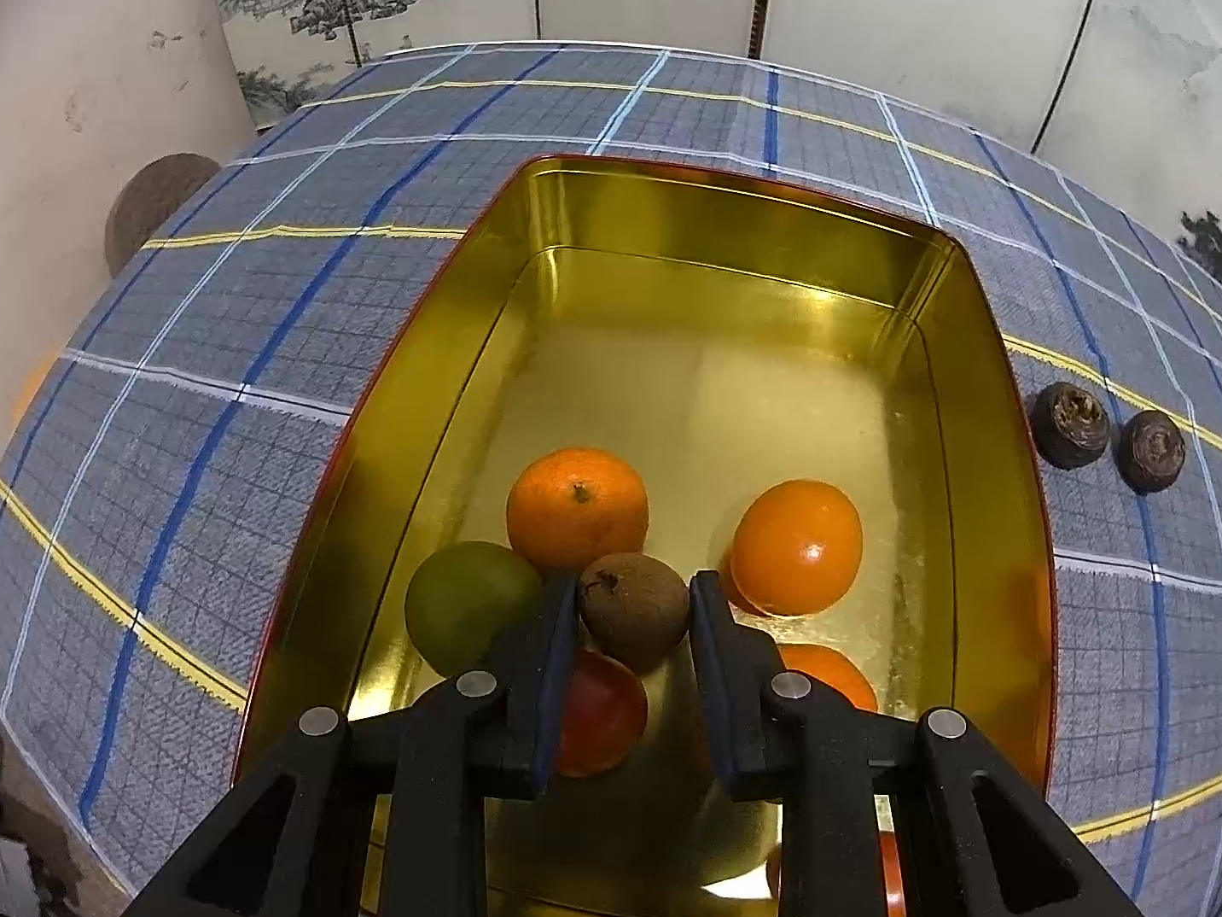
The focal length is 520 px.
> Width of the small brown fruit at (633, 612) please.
0.026 m
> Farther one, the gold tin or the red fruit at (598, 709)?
the gold tin
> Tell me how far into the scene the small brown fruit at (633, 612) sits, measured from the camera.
0.107 m
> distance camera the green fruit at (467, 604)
0.110 m
